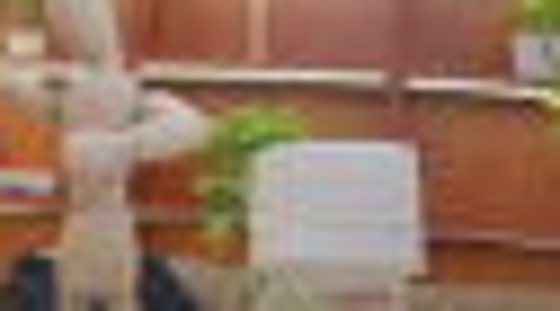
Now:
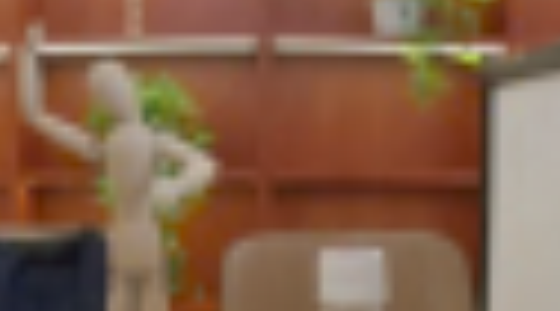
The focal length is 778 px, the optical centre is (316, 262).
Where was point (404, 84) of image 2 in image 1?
[544, 134]
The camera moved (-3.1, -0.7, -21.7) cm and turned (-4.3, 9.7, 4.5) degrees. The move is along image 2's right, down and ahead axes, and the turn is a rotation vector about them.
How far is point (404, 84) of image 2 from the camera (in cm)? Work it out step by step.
Same point in image 1: (544, 134)
Lens distortion: too large to triangulate
Depth by eye ≈ 256.4 cm
